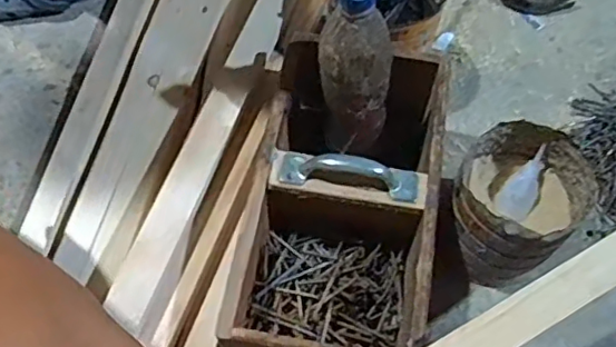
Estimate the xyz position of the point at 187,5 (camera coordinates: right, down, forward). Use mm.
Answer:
(-146, -206, 794)

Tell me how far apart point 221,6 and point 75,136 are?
0.237m

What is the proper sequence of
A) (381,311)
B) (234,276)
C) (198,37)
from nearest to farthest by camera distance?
(234,276) < (381,311) < (198,37)

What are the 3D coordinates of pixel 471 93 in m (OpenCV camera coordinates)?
(0.209, -0.101, 0.800)

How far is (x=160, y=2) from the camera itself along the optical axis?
791 mm

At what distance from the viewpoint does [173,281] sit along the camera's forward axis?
60.0 cm

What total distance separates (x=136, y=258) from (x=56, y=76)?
0.313 meters

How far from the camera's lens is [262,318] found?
1.920 feet

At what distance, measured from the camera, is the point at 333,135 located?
761 mm

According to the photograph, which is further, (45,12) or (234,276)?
(45,12)

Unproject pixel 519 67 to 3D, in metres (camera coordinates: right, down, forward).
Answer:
(0.281, -0.140, 0.831)

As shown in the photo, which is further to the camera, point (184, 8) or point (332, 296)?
point (184, 8)

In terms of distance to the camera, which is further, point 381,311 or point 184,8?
point 184,8

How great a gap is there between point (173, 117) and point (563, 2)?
55.6 centimetres

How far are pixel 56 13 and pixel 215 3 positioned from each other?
0.697 feet

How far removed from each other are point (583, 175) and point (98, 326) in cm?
49.6

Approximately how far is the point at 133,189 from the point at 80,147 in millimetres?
94

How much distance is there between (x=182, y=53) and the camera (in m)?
0.765

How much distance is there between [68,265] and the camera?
640 millimetres

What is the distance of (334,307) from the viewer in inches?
23.52

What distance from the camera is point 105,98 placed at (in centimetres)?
74.4

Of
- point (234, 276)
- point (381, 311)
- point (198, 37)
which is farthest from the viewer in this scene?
point (198, 37)

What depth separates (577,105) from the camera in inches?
31.66
